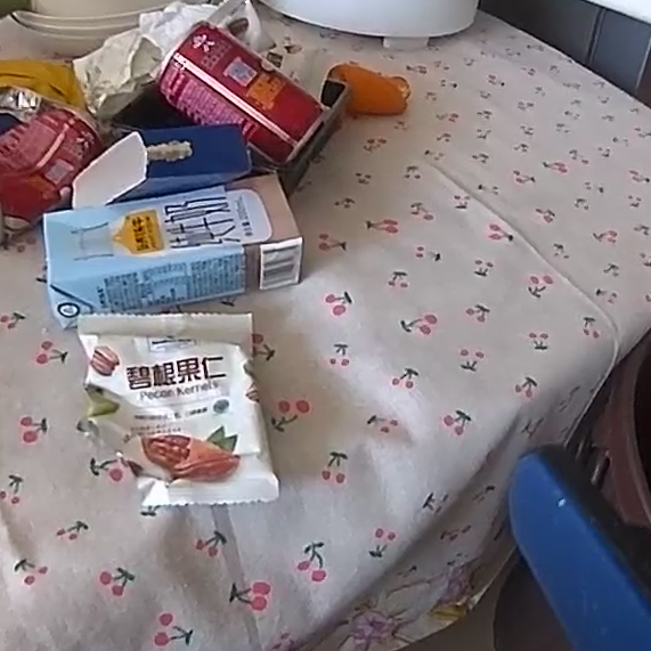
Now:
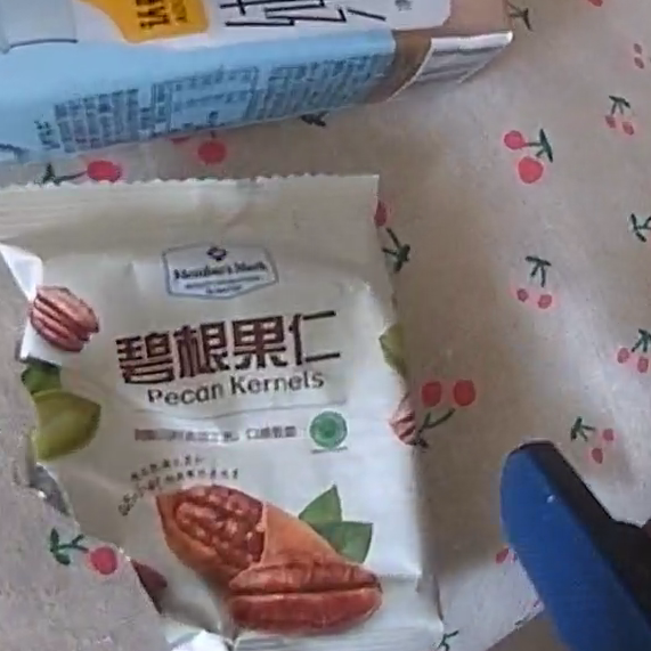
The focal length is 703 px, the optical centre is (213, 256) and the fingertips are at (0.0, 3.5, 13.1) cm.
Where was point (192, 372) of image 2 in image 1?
[159, 384]
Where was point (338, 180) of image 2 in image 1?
[230, 317]
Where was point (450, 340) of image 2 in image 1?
[293, 383]
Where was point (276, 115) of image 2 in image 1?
[203, 293]
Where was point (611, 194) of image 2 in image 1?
[389, 314]
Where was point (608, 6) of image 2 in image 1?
[401, 232]
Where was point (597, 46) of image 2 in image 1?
[390, 251]
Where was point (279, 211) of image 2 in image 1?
[202, 328]
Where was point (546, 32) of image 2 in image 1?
[355, 250]
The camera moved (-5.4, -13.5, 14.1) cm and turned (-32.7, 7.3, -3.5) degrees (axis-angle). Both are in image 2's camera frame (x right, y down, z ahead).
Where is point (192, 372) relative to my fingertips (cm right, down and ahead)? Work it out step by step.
In image 1: (159, 384)
Lens distortion: small
With the camera's turn undone = (159, 384) rotated by (32.7, -7.3, 3.5) degrees = (63, -43)
Disparity in y = -43 - 372 = -415 px
Pixels from centre = -43 - 256 = -299 px
Depth = (focal length * move down - pixels from centre * move ahead) / disparity = (703 * (-13.5) - (-299) * 14.1) / (-415) = (-9490.5 - (-4215.9)) / (-415) = -5274.6 / (-415) = 12.7 cm
Right of the camera = (x - centre x) * depth / focal length = (192 - 213) * 12.7 / 703 = -0.4 cm
Down from the camera = (y - centre y) * depth / focal length = (372 - 256) * 12.7 / 703 = 2.1 cm
From the fingertips = (right, down, depth) - fingertips = (-0.4, 2.1, 12.7) - (0.0, 3.5, 13.1) = (-0.4, -1.4, -0.4) cm
If I closed now, would that point be between the fingertips? maybe
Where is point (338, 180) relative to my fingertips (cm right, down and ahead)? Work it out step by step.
In image 1: (230, 317)
Lens distortion: small
With the camera's turn undone = (230, 317) rotated by (32.7, -7.3, 3.5) degrees = (143, -117)
Disparity in y = -117 - 180 = -297 px
Pixels from centre = -117 - 256 = -373 px
Depth = (focal length * move down - pixels from centre * move ahead) / disparity = (703 * (-13.5) - (-373) * 14.1) / (-297) = (-9490.5 - (-5259.3)) / (-297) = -4231.2 / (-297) = 14.2 cm
Right of the camera = (x - centre x) * depth / focal length = (338 - 213) * 14.2 / 703 = 2.5 cm
Down from the camera = (y - centre y) * depth / focal length = (180 - 256) * 14.2 / 703 = -1.5 cm
From the fingertips = (right, down, depth) - fingertips = (2.5, -1.5, 14.2) - (0.0, 3.5, 13.1) = (2.5, -5.0, 1.1) cm
If I closed now, would that point be between the fingertips? no
